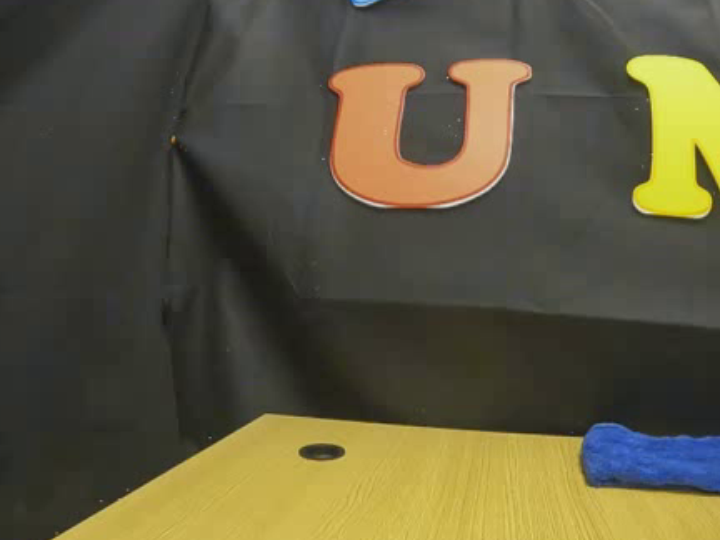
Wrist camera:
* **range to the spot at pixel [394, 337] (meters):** 0.719
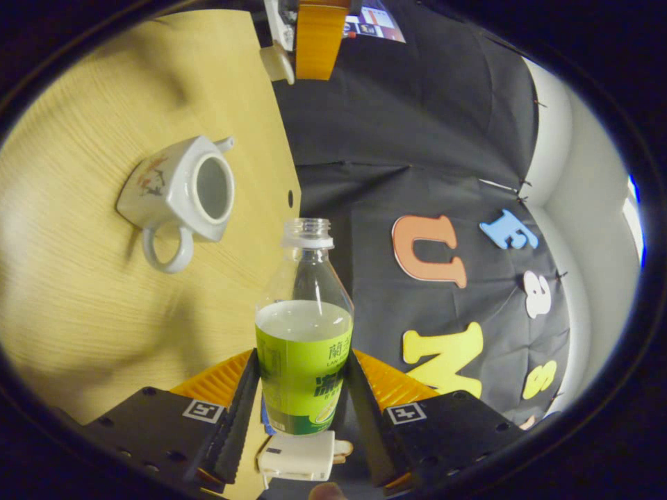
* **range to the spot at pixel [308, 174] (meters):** 1.004
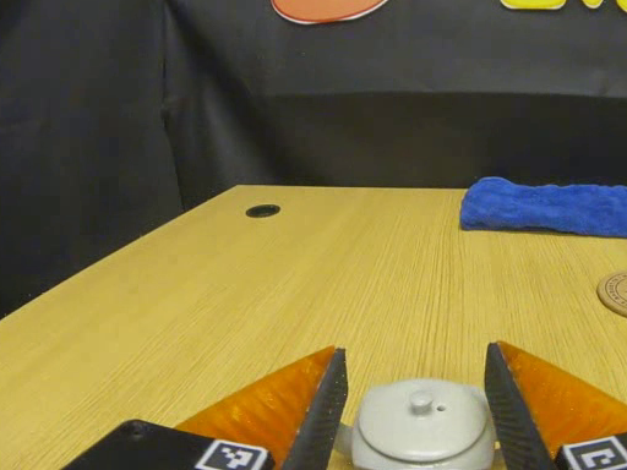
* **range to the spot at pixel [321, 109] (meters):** 0.655
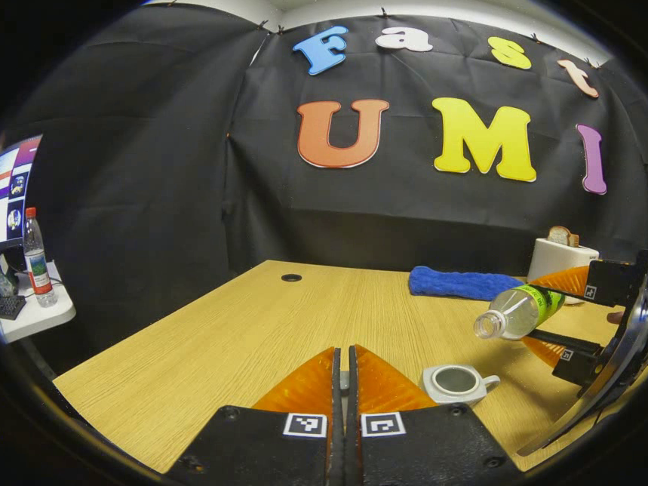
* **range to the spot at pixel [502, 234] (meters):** 0.547
